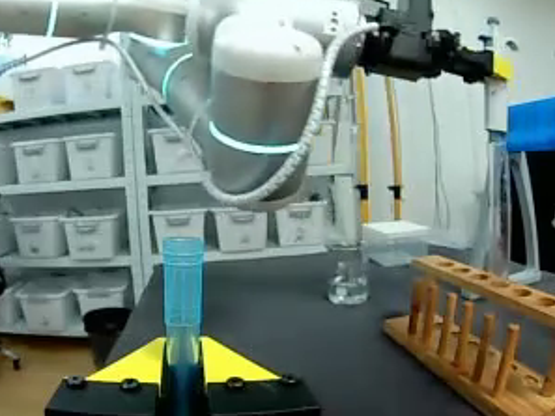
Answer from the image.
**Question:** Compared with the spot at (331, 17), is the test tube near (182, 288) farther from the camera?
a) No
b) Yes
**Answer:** a)

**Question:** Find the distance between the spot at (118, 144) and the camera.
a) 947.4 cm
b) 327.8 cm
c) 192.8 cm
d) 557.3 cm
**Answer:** c)

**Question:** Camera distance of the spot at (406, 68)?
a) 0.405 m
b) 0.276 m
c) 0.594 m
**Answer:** a)

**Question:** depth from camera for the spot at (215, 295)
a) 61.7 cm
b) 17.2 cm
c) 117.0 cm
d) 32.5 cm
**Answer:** a)

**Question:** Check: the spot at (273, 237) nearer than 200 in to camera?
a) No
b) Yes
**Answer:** b)

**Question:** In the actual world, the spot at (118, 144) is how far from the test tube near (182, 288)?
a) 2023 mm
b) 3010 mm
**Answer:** a)

